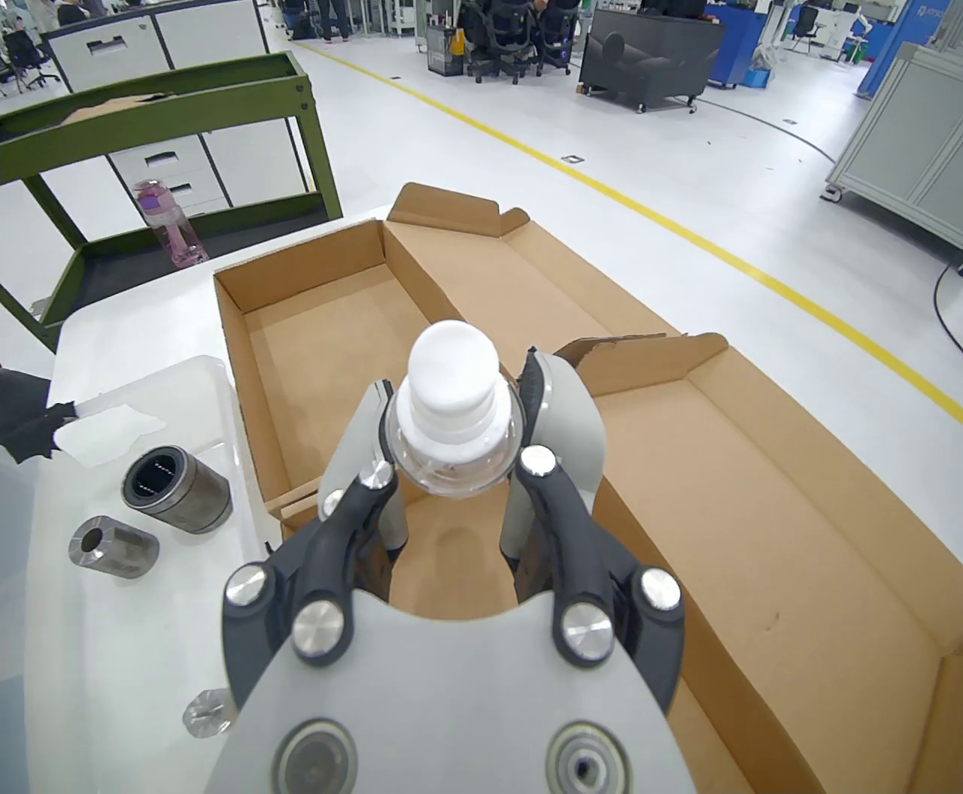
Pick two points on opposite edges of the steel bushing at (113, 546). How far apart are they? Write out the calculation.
Real size: about 4.0 cm
Edge pixels: (106, 573), (121, 522)
Apparent size = sqrt((121 - 106)^2 + (573 - 522)^2) = 53 px
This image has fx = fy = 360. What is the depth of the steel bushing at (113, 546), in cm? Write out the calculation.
Distance from the camera = focal length * real size / apparent size = 360 * 4.0 / 53 = 27.2 cm
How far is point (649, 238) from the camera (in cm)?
167.8
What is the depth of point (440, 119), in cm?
274.6
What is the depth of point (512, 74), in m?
3.567
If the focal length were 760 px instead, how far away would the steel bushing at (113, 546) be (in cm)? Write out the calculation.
Distance from the camera = focal length * real size / apparent size = 760 * 4.0 / 53 = 57.4 cm
